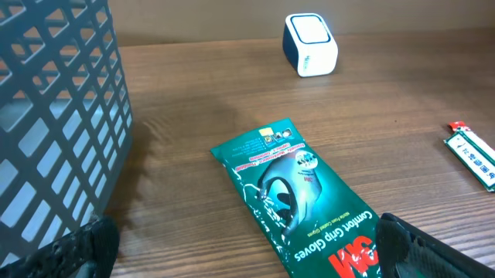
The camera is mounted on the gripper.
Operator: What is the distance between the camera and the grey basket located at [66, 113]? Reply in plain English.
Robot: Roughly 19.3 centimetres.
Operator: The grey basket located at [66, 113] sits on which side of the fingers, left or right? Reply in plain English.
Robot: Looks like left.
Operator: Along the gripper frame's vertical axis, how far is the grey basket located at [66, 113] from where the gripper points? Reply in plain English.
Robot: Go 0.6 centimetres up.
